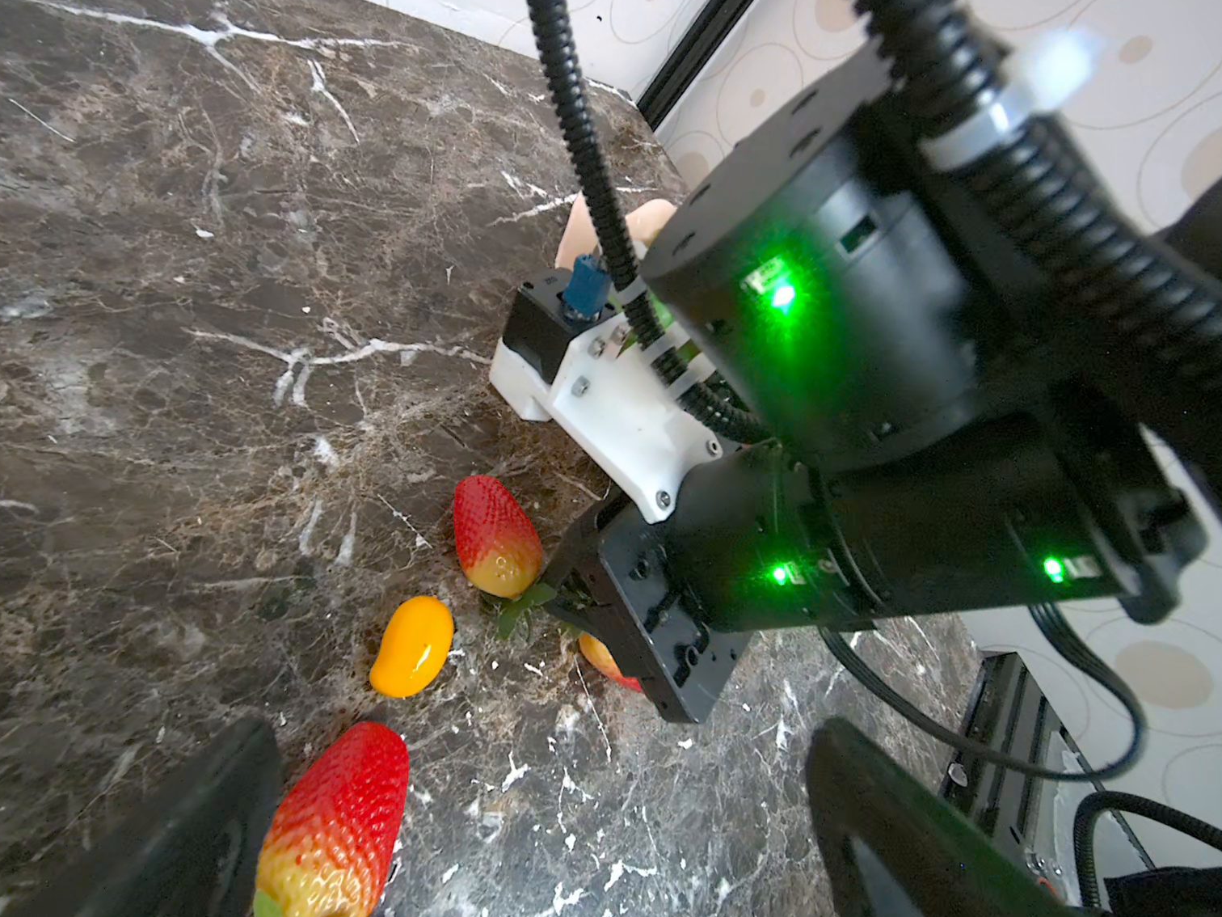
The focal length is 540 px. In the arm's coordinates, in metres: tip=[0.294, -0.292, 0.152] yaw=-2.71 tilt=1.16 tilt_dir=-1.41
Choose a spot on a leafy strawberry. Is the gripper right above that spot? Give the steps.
Leafy strawberry: pixel (494, 535)
Spot straight below the gripper: (346, 801)
Error right in the image ≈ 0.046 m
Error up in the image ≈ 0.097 m
Image right, in the arm's axes = (cos(yaw), sin(yaw)) = (cos(-2.71), sin(-2.71)) = (-0.908, -0.418)
Image up, in the arm's axes = (-sin(yaw), cos(yaw)) = (0.418, -0.908)
Move = error right · image right + error up · image up = 0.046 · (-0.908, -0.418) + 0.097 · (0.418, -0.908) = (-0.001, -0.107) m
Target = tip + move = (0.294, -0.292) + (-0.001, -0.107) = (0.293, -0.399) m
Length of the move = √((-0.001)² + (-0.107)²) = 0.107 m
Lined up (within 0.02 m)? 0.107 ≥ 0.02, so no
